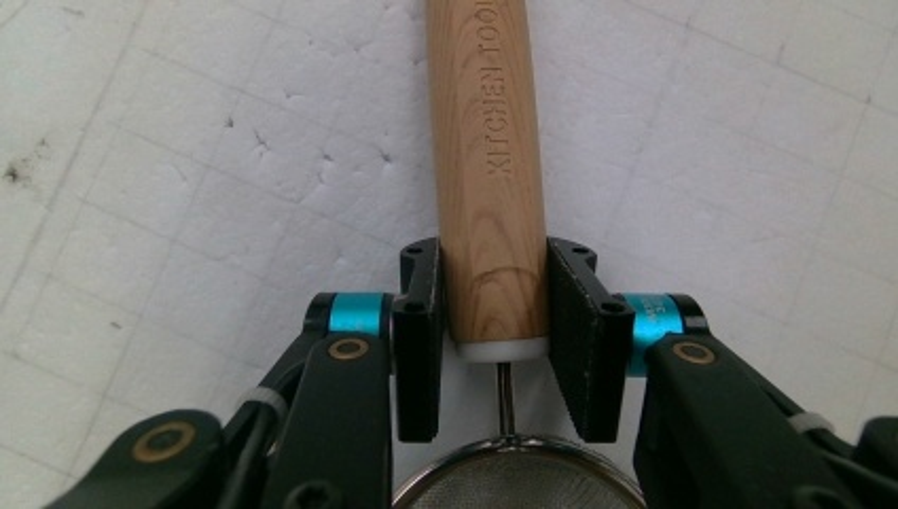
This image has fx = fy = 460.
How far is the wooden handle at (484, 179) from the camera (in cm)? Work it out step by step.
Real size ≈ 1.9 cm
Edge pixels: (436, 183), (538, 176)
Apparent size = √((538 - 436)² + (183 - 176)²) = 102 px
Distance from the camera = focal length × real size / apparent size = 460 × 1.9 / 102 = 8.6 cm
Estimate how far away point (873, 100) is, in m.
0.11
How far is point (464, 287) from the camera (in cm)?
8.2
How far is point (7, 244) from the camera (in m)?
0.11
